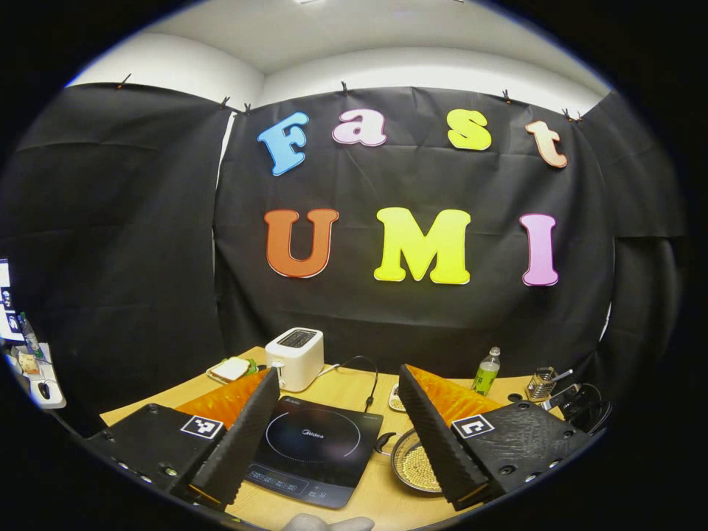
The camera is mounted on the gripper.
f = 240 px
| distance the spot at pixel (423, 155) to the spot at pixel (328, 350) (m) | 0.921 |
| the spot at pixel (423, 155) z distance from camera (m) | 0.777 |
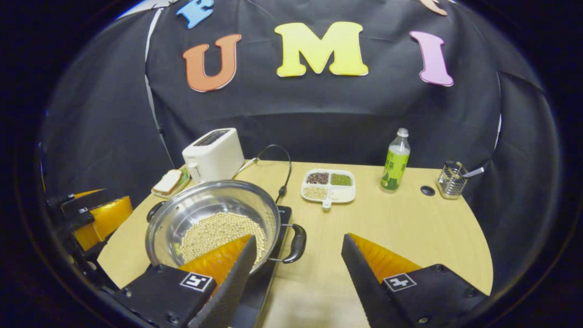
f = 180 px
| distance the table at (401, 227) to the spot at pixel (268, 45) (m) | 0.838 |
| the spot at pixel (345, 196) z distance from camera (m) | 0.470 |
